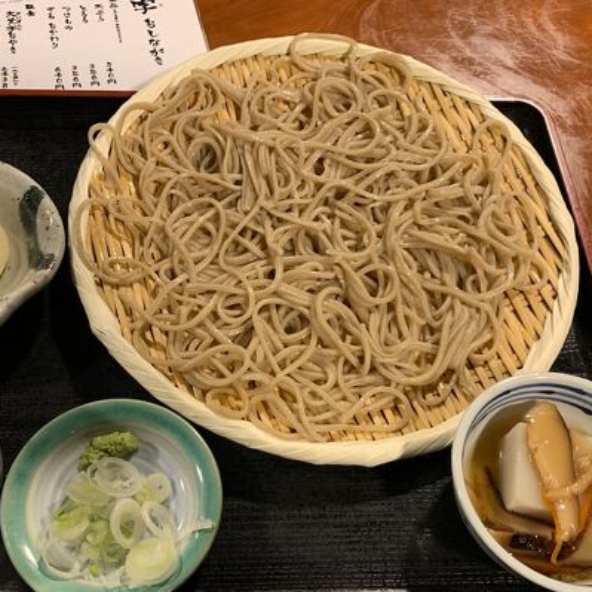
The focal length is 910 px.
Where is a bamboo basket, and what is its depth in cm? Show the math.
Position in the image: (425, 423)
Edge pixels: (73, 276), (576, 267)
Size in the image = sqrt((576 - 73)^2 + (276 - 267)^2) = 503 px
True size: about 23.1 cm
Depth = focal length * true size / size in the image = 910 * 23.1 / 503 = 41.8 cm
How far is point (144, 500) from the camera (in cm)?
36.4
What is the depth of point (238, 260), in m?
0.433
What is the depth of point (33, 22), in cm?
56.0
